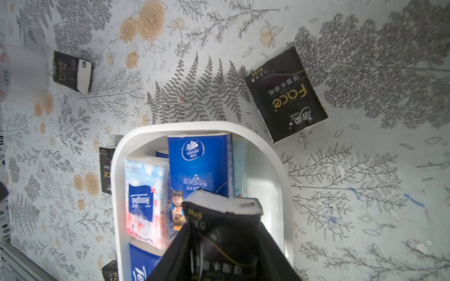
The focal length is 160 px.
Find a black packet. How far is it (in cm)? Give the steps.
Pixel: (286, 101)
Endpoints: (267, 61), (300, 130)
Size in the image = √((300 - 267)² + (130 - 61)²) = 76 px
Physical size ≈ 6.1 cm
Depth = focal length · physical size / size in the image = 160 · 6.1 / 76 = 12.8 cm
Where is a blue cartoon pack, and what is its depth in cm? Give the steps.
Pixel: (200, 154)
Endpoints: (170, 183), (233, 179)
Size in the image = √((233 - 170)² + (183 - 179)²) = 63 px
Physical size ≈ 5.1 cm
Depth = focal length · physical size / size in the image = 160 · 5.1 / 63 = 13.0 cm
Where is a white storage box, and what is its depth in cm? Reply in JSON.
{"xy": [268, 179], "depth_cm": 16.4}
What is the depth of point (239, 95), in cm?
16.8
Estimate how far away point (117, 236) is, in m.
0.16
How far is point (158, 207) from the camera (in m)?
0.14
